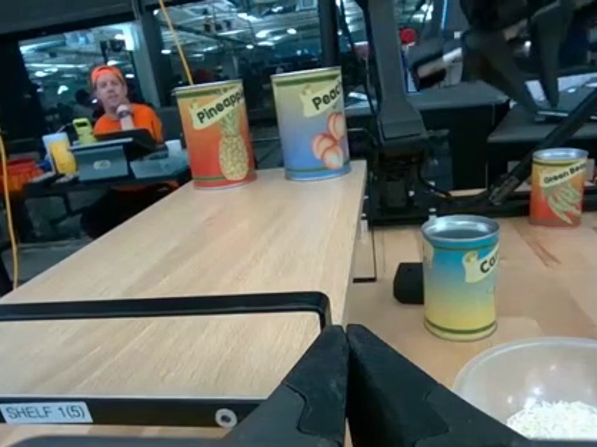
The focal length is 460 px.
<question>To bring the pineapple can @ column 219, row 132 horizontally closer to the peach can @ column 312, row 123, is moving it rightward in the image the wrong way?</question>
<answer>no</answer>
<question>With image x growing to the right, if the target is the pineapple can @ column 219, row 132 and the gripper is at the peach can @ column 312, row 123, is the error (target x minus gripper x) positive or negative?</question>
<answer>negative</answer>
